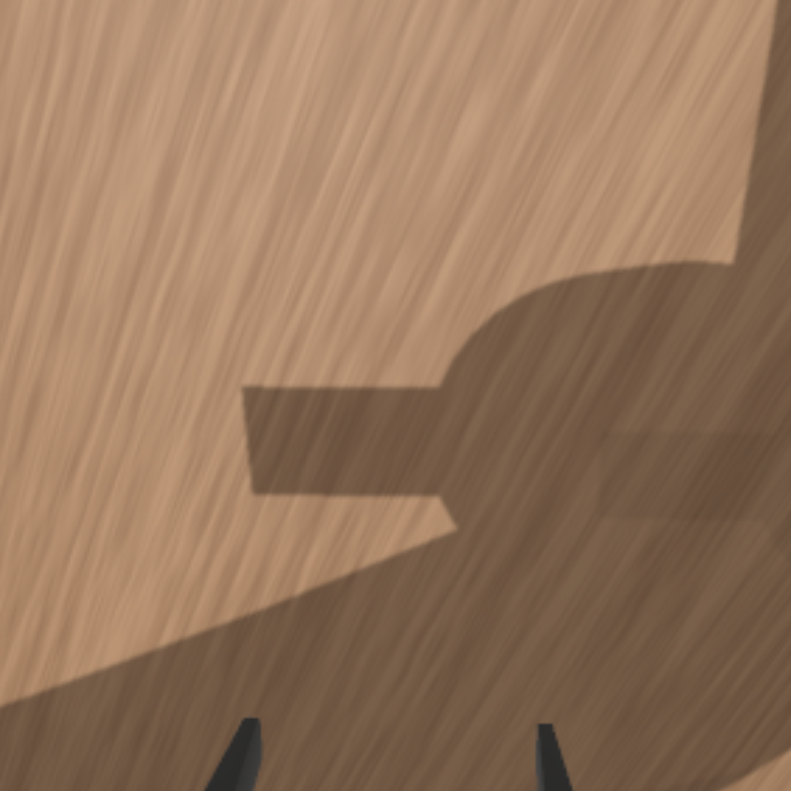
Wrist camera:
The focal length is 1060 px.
With respect to the fingers, the point at (629, 430) is located on the right.
